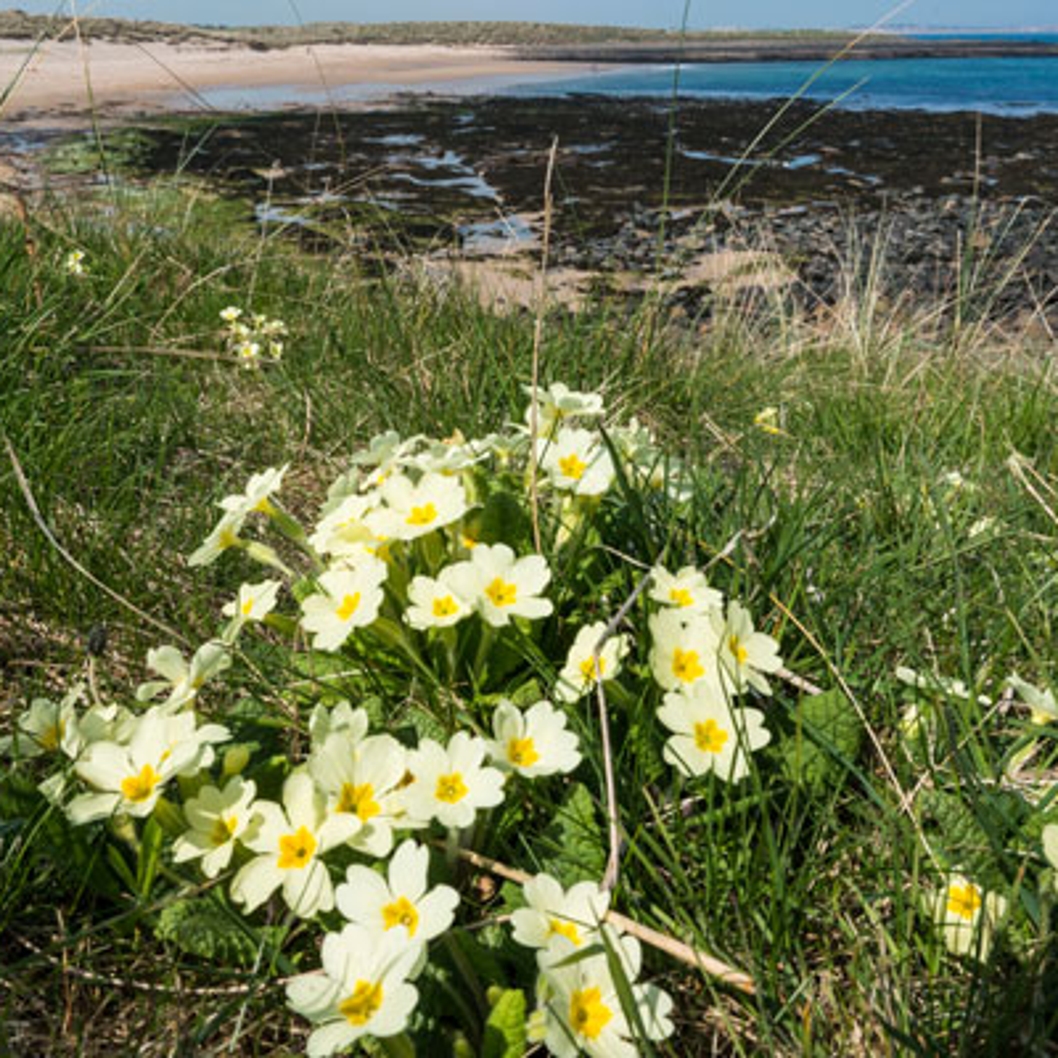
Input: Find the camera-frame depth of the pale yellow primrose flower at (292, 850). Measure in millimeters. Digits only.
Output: 231
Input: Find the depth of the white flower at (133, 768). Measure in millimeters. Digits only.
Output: 243
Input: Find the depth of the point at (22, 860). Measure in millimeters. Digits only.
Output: 248
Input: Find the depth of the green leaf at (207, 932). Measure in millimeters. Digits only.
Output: 238
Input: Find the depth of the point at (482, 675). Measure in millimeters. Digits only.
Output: 298
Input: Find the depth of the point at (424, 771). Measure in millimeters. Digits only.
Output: 231
